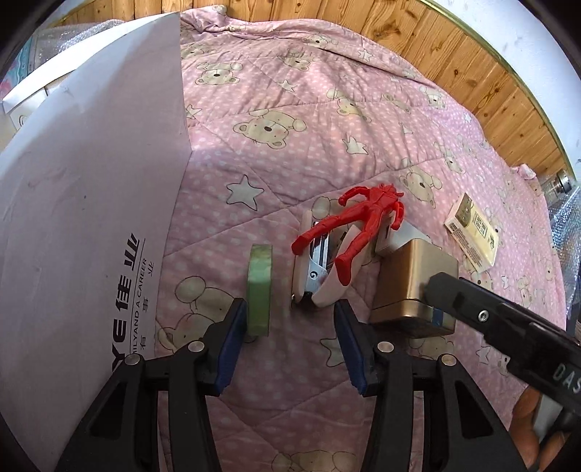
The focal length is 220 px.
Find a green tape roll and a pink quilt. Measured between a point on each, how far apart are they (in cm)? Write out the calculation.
Green tape roll: at (261, 253), depth ≈ 12.5 cm
Pink quilt: at (299, 112), depth ≈ 21.0 cm
Gap in the image plane ≈ 15.1 cm
Depth gap = 21.0 − 12.5 = 8.5 cm
Straight-line distance = √(gap in the image plane² + depth gap²) = √(15.1² + 8.5²) = 17.3 cm
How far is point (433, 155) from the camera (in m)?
0.24
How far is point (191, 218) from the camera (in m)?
0.14
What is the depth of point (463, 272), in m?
0.18
